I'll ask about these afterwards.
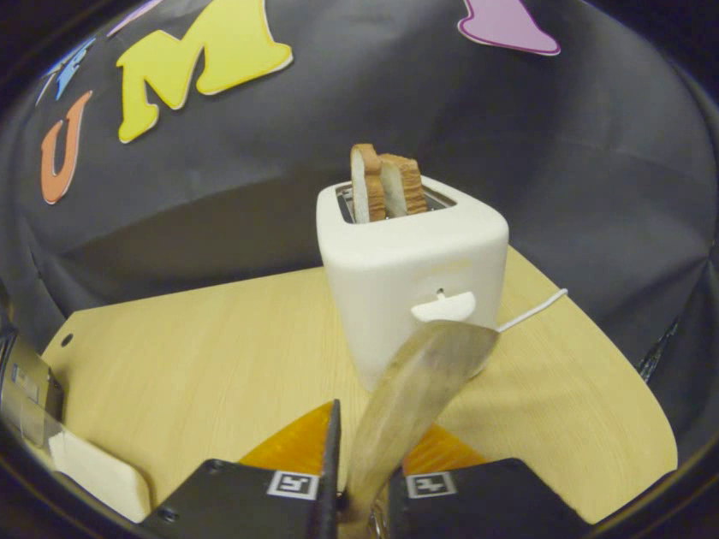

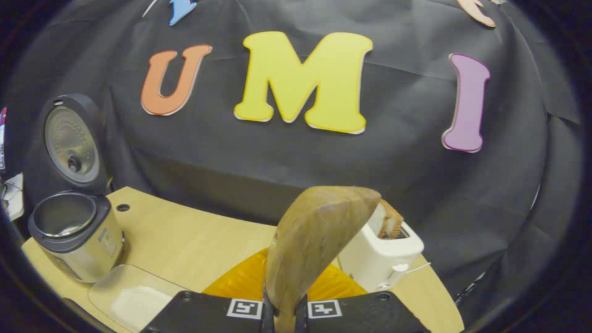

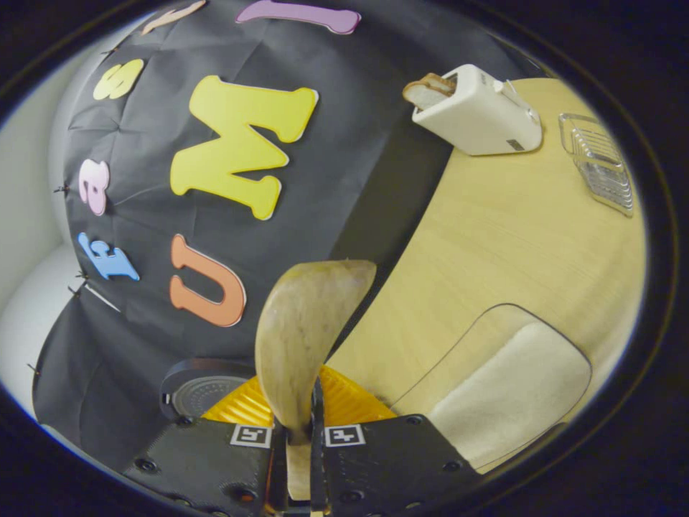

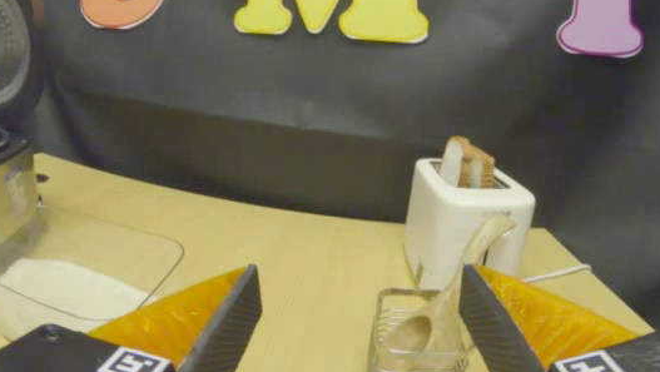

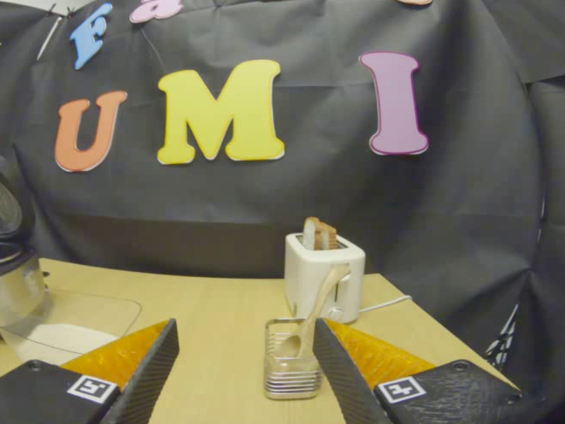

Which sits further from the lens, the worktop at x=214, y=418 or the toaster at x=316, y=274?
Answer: The toaster.
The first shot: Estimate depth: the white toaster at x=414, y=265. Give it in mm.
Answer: 159 mm.
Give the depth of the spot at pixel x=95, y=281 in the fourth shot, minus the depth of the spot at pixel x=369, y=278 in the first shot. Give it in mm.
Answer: 274 mm.
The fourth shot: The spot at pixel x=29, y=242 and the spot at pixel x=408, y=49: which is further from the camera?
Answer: The spot at pixel x=408, y=49.
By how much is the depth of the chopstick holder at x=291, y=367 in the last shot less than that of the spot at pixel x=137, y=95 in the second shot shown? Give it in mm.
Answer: 360 mm.
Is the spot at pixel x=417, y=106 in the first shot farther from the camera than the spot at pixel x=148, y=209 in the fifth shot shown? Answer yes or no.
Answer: No.
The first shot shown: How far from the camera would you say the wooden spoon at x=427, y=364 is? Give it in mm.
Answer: 74 mm.
